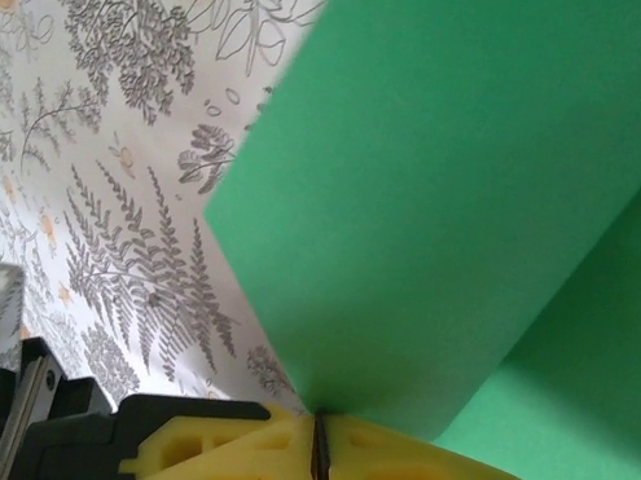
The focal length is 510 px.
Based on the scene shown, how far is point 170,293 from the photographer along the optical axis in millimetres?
195

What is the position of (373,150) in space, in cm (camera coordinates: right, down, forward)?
(0.8, -1.3, 7.6)

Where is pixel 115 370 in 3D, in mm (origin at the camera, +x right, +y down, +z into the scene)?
(-113, 72, 276)

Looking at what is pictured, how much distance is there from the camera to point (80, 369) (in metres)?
0.326

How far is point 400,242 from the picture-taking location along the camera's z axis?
78 millimetres

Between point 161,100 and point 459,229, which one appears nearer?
point 459,229

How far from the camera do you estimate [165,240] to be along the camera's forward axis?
0.184 metres

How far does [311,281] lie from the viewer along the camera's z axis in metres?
0.092

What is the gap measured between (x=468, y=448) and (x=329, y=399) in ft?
0.108

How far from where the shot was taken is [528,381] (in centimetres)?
9.3

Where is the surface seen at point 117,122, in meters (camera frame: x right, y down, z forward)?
(-0.073, -0.043, 0.181)

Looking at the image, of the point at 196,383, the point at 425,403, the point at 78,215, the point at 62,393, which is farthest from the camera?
the point at 78,215

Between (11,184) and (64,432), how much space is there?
24.2 cm

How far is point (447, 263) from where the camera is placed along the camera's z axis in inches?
2.99

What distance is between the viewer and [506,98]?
6.4cm

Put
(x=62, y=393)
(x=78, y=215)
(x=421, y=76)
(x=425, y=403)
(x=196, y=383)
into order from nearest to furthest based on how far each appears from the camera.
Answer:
(x=421, y=76) < (x=425, y=403) < (x=62, y=393) < (x=196, y=383) < (x=78, y=215)

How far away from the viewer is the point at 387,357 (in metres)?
0.087

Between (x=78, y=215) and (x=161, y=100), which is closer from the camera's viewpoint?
(x=161, y=100)

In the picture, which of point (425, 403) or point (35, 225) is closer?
point (425, 403)

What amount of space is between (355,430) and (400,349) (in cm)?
1.5

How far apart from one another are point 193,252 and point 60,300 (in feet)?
0.602

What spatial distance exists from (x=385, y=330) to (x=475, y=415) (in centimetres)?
3.4
